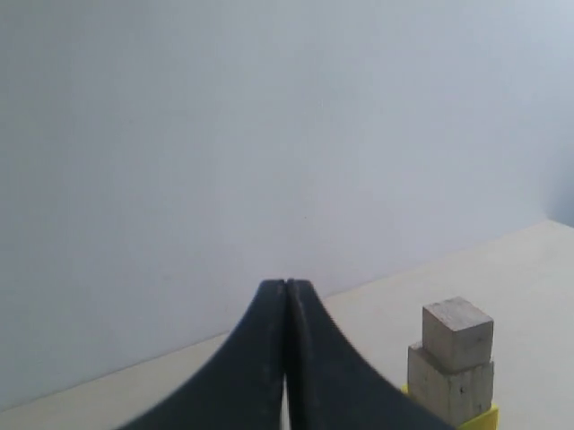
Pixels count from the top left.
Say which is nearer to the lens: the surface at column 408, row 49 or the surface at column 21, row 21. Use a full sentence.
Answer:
Measured from the camera, the closer of the surface at column 408, row 49 and the surface at column 21, row 21 is the surface at column 21, row 21.
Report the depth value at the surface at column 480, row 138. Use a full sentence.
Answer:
The depth of the surface at column 480, row 138 is 85.1 cm.
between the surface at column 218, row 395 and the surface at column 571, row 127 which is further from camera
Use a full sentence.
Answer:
Of the surface at column 218, row 395 and the surface at column 571, row 127, the one farther from the camera is the surface at column 571, row 127.
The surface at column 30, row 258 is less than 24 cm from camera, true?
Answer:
nope
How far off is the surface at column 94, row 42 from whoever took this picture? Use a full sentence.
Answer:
The distance from the camera to the surface at column 94, row 42 is 52.4 cm.
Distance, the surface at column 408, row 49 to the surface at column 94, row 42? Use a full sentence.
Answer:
The estimated distance from the surface at column 94, row 42 to the surface at column 408, row 49 is 47.0 cm.
